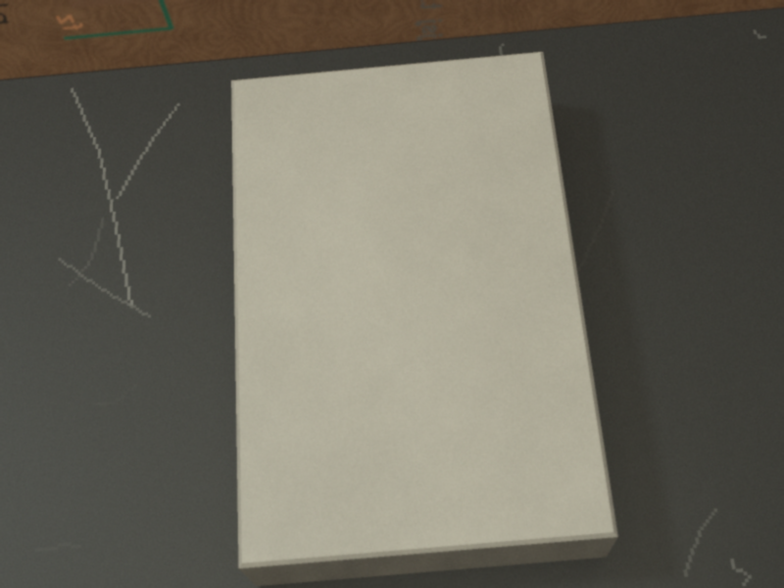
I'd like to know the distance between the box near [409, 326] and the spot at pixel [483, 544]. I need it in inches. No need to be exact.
2
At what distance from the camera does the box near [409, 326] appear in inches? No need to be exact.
9
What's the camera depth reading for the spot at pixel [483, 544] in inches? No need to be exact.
9
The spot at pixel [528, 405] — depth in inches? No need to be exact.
9
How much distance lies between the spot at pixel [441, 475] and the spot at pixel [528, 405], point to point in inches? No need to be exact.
1
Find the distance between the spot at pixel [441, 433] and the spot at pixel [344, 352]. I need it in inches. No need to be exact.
1
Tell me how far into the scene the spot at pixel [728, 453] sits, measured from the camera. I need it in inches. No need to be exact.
10
